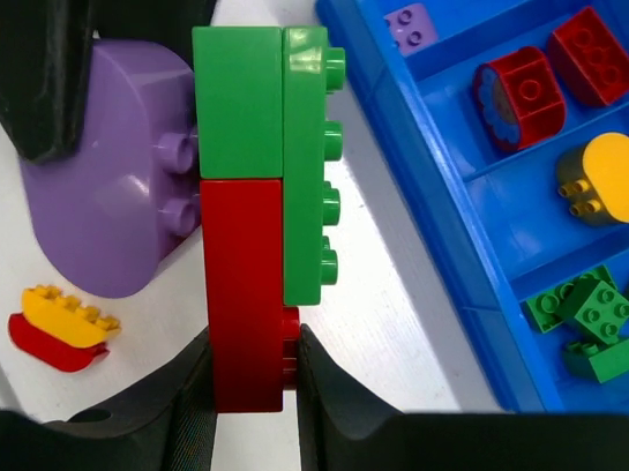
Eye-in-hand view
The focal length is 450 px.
Of the green brick seen at (238, 60) and the red lego seen at (521, 103), is the green brick seen at (238, 60) the one that isn't nearer the camera?
[A] no [B] yes
=> A
Sorting detections by x ascending, would the red lego seen at (521, 103) come before or after an object sitting exactly at the image centre?
[A] before [B] after
=> B
From a fixed spot the same distance from both, which of the green brick seen at (238, 60) or the red lego seen at (521, 103) would need less zoom to fill the frame?
[A] the green brick [B] the red lego
=> B
If the arm was aimed at the green brick seen at (238, 60) but stopped at the red lego seen at (521, 103), on which side of its target did it miss, left or right?
[A] right [B] left
=> A
If you edit the photo so the red block seen at (590, 58) and the green brick seen at (238, 60) trade places, would the green brick seen at (238, 60) then be on the right or left of the red block seen at (590, 58)?
[A] right [B] left
=> A
In a list sorted by increasing x-coordinate, would an object exactly at the image centre come after or before the blue tray seen at (504, 241)?
[A] before [B] after
=> A
